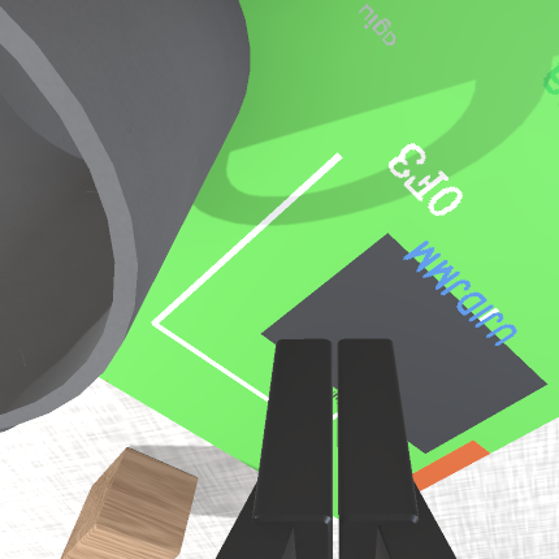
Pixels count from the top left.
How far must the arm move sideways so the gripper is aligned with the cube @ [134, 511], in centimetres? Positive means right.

-9.1

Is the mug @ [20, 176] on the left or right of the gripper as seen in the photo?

left

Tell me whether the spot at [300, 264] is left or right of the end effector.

left

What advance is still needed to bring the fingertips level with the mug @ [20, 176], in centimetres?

7.4

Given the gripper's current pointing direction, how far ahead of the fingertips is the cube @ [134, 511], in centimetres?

7.4

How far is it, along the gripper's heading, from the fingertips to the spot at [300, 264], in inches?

4.0

